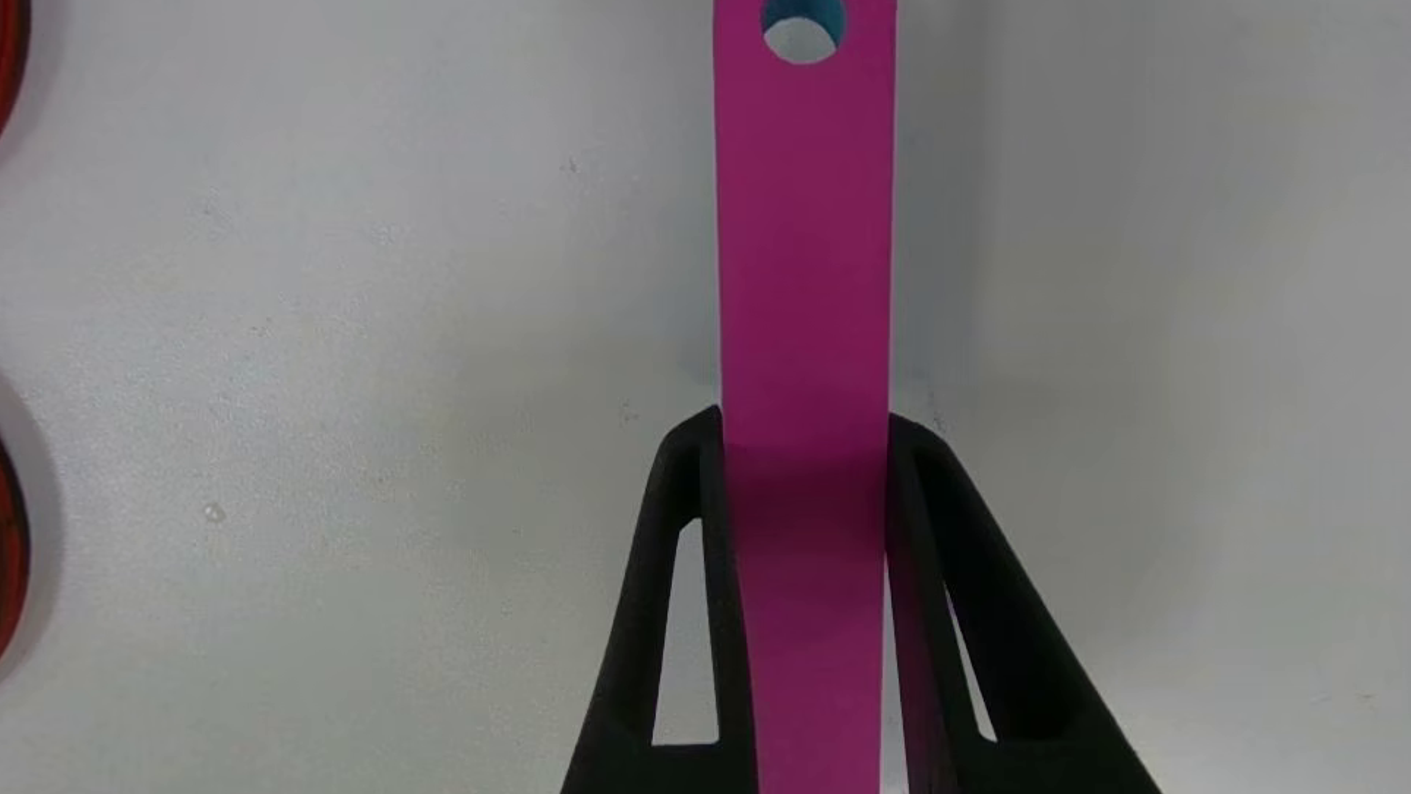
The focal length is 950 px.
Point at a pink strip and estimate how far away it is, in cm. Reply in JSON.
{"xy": [804, 257], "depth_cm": 10.6}
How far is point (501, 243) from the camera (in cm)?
12.8
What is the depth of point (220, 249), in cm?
12.8
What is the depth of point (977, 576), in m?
0.104
